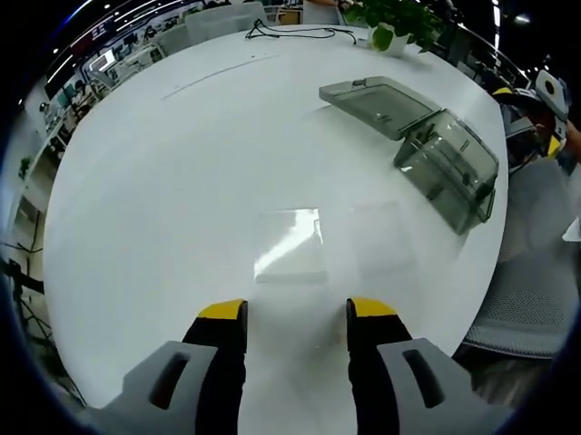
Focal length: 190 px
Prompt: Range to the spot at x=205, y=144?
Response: 19.1 cm, roughly.

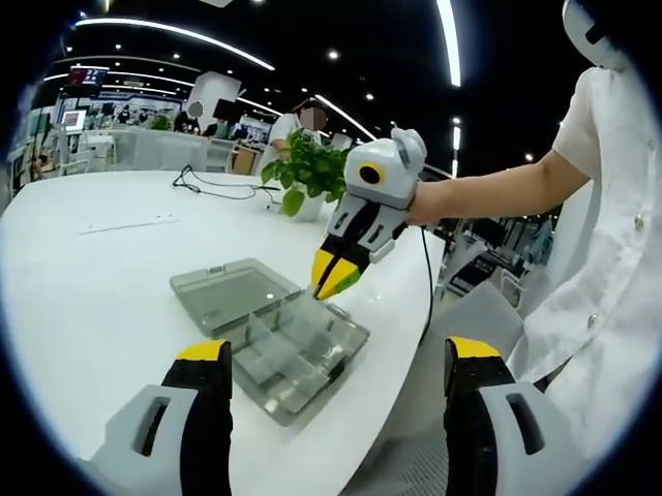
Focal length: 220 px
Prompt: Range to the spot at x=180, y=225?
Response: 41.3 cm, roughly.

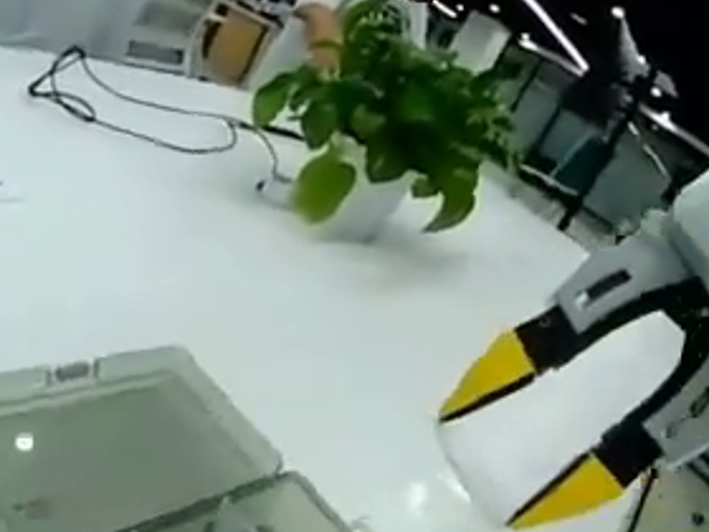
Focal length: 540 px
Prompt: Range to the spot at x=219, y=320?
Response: 43.7 cm, roughly.

